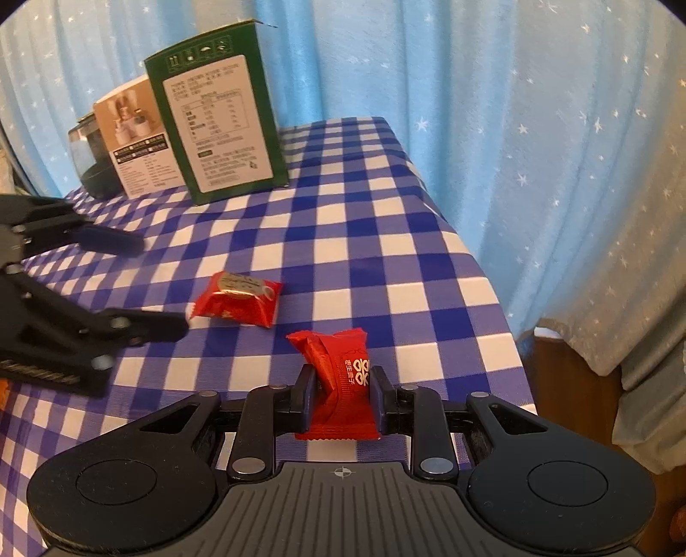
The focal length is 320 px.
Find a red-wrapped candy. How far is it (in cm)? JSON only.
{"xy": [244, 298], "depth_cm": 22.0}
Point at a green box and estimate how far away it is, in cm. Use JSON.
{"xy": [208, 82], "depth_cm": 25.6}
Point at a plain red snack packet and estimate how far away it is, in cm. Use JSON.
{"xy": [339, 356], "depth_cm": 14.2}
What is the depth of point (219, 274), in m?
0.23
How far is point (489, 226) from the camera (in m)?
0.69
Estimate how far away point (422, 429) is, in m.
0.07
